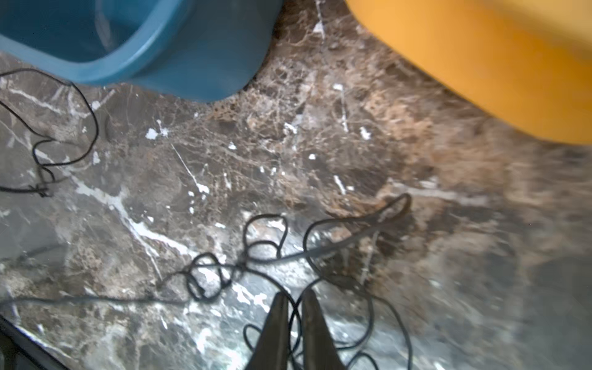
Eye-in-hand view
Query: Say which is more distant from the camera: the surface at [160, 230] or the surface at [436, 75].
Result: surface at [160, 230]
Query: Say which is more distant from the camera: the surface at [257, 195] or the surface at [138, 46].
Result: surface at [257, 195]
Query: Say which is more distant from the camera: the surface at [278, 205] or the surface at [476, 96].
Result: surface at [278, 205]
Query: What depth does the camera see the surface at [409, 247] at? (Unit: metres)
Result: 0.101
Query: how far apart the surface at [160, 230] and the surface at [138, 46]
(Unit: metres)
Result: 0.125
